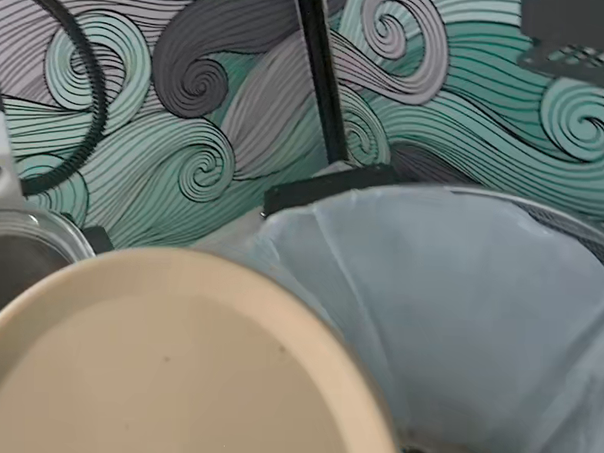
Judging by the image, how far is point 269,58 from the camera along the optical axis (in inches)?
36.78

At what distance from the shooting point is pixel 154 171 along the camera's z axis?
0.886 meters

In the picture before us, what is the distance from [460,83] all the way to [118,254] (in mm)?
712

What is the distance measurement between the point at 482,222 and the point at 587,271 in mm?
77

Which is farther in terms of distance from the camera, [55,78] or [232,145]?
[232,145]

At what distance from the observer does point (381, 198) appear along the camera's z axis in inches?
17.56

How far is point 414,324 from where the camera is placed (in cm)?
50.1

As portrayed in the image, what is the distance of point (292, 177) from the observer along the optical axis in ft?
3.528

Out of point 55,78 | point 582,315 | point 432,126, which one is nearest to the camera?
point 582,315

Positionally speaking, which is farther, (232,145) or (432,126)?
(232,145)

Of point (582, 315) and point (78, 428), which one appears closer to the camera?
point (78, 428)

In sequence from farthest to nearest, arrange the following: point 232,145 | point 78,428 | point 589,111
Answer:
point 232,145 > point 589,111 > point 78,428

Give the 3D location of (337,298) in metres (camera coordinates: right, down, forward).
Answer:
(0.024, 0.056, 0.477)

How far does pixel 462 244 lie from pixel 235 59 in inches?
22.73

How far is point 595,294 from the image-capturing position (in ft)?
1.147

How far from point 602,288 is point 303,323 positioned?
0.985 ft

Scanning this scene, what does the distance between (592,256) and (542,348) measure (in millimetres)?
66

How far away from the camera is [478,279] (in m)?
0.451

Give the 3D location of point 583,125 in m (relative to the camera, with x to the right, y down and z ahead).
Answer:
(0.280, -0.103, 0.639)

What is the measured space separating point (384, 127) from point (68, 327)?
854mm

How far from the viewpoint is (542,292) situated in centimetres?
40.5

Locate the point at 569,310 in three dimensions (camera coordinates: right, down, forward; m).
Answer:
(0.150, 0.044, 0.369)

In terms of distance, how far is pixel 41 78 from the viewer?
2.307ft
